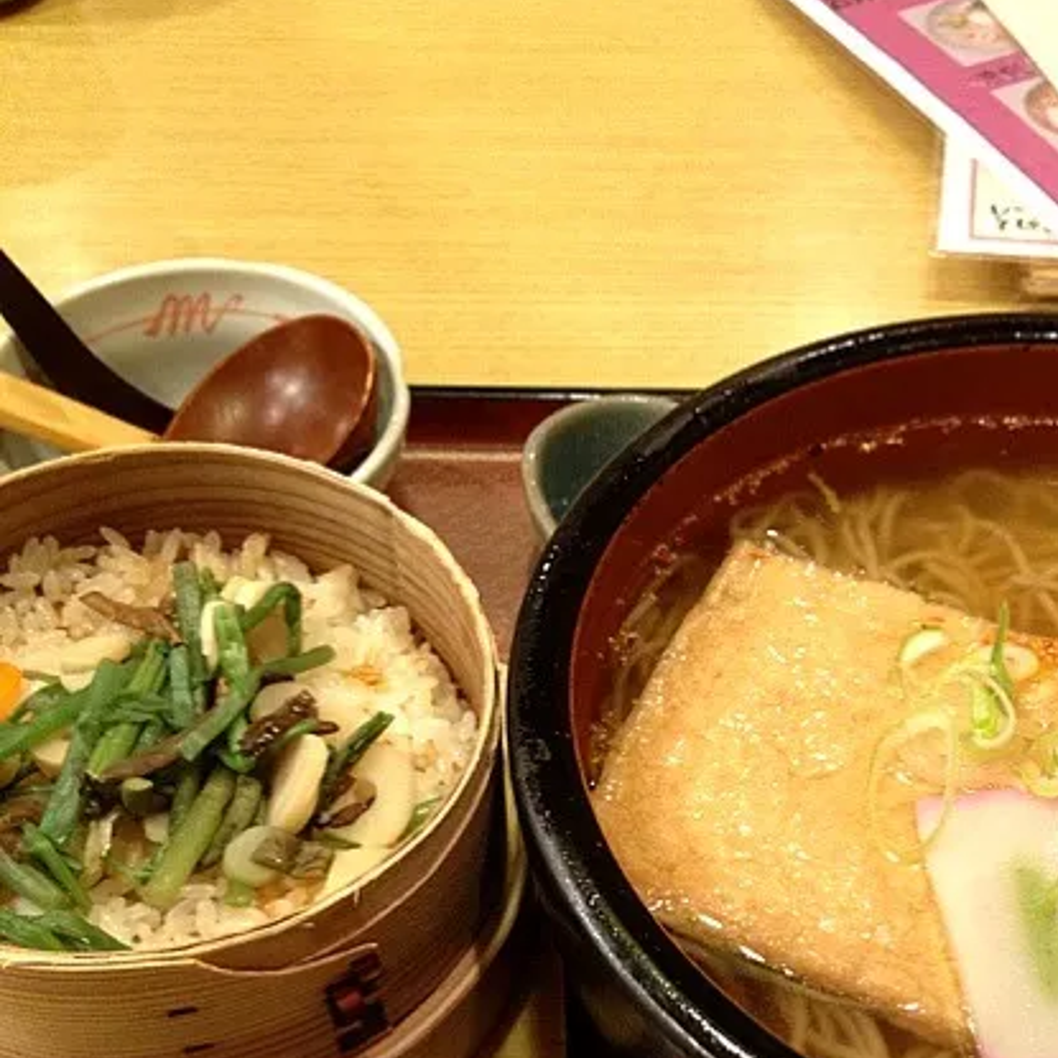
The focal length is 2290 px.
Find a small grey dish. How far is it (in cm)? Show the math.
Pixel: (582, 449)
Endpoints: (529, 498), (669, 396)
Size in the image = √((669 − 529)² + (498 − 396)²) = 173 px
Real size ≈ 4.0 cm
Depth = focal length × real size ÷ size in the image = 2290 × 4.0 ÷ 173 = 52.9 cm
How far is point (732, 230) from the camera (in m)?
0.627
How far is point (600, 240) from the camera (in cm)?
62.6
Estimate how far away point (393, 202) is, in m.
0.638
